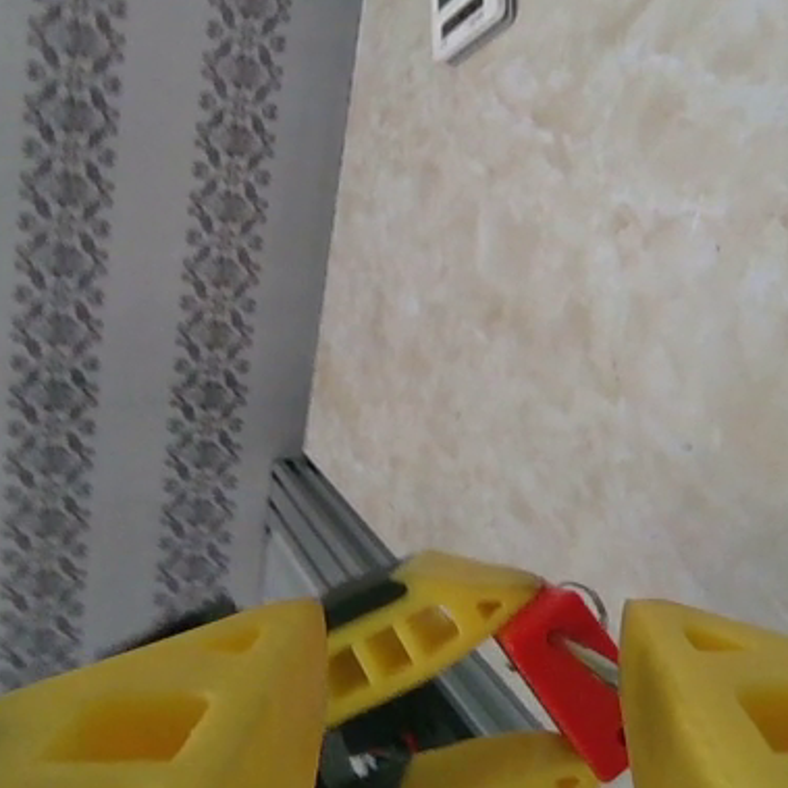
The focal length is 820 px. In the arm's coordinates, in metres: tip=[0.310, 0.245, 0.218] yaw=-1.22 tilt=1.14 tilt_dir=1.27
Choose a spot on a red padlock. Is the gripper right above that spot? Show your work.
Red padlock: at (576, 697)
Where the gripper would land: right of the image
Error right in the image ≈ -0.070 m
Error up in the image ≈ -0.035 m
Image right, in the arm's axes = (cos(yaw), sin(yaw)) = (cos(-1.22), sin(-1.22)) = (0.344, -0.939)
Image up, in the arm's axes = (-sin(yaw), cos(yaw)) = (0.939, 0.344)
Move = error right · image right + error up · image up = -0.070 · (0.344, -0.939) + (-0.035) · (0.939, 0.344) = (-0.057, 0.054) m
New position = tip + move = (0.310, 0.245) + (-0.057, 0.054) = (0.253, 0.299) m
Length of the move = √((-0.057)² + 0.054²) = 0.079 m
Lined up (within 0.02 m)? 0.079 ≥ 0.02, so no
